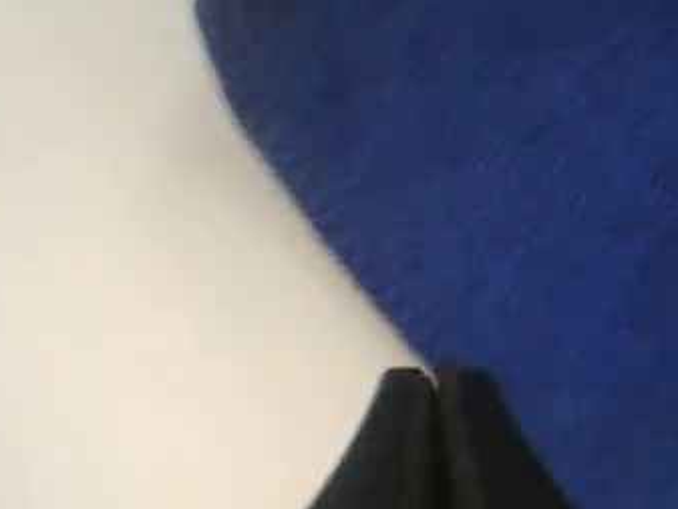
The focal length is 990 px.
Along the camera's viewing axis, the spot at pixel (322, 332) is 187 mm out.
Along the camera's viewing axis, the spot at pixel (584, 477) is 180 mm out.
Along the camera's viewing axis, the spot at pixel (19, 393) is 192 mm out.
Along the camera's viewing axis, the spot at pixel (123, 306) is 190 mm out.
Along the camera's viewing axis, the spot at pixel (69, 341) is 191 mm out.
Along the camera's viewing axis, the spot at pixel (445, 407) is 104 mm out.
